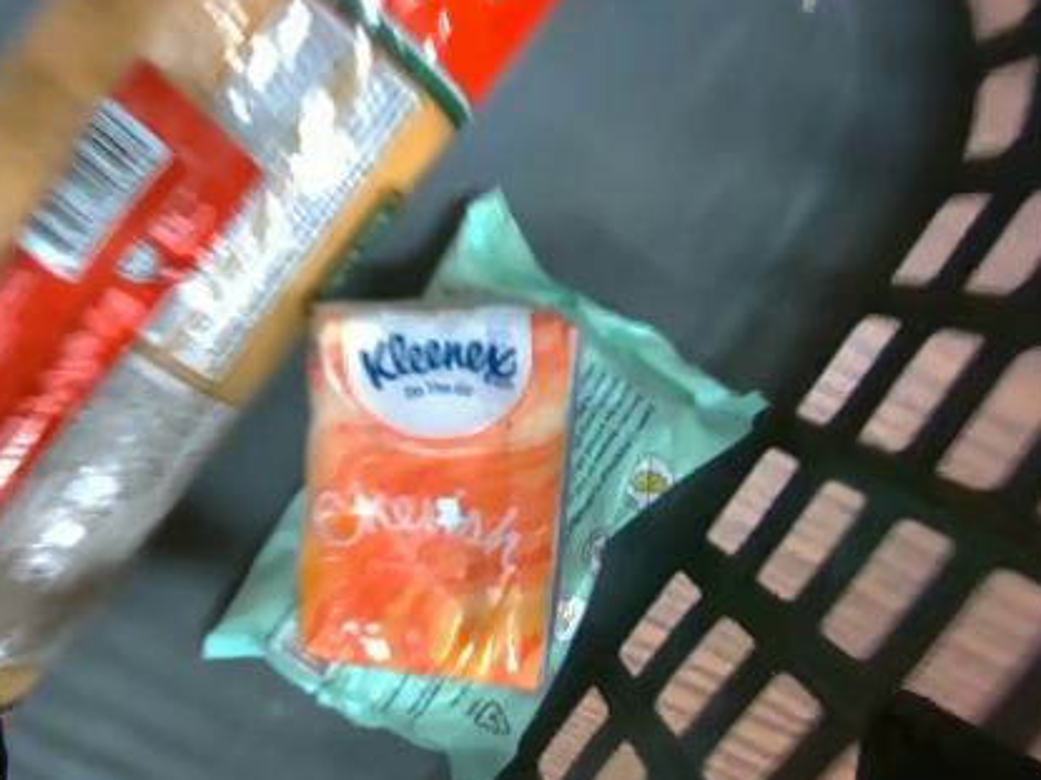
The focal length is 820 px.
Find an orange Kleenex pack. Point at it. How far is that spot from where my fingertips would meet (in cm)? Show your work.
Where the fingertips would meet: pixel (408, 735), depth ≈ 9.5 cm
Orange Kleenex pack: pixel (440, 495), depth ≈ 16.0 cm
Ahead = object depth − fingertip depth = 16.0 − 9.5 = 6.5 cm
Right of the fingertips ≈ 0.5 cm
Down from the fingertips ≈ -2.4 cm
Total distance = √(ahead² + right² + down²) = √(6.5² + 0.5² + (-2.4)²) = 6.9 cm
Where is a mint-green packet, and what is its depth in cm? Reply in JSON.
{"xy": [653, 405], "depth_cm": 18.3}
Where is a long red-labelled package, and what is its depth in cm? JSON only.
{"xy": [89, 319], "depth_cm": 15.8}
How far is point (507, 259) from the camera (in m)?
0.187
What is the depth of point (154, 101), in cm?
15.0
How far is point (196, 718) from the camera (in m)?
0.222
